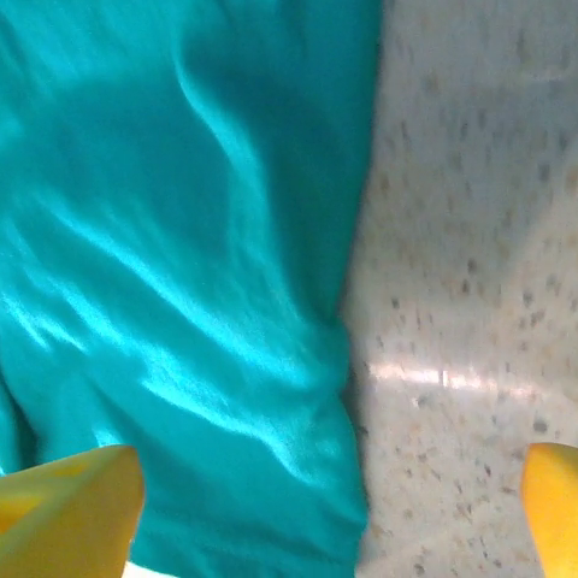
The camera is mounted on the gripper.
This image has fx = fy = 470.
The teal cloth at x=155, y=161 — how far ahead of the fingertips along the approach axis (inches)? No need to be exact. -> Roughly 2 inches
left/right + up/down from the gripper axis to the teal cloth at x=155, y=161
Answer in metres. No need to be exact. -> Left by 0.05 metres / up by 0.05 metres
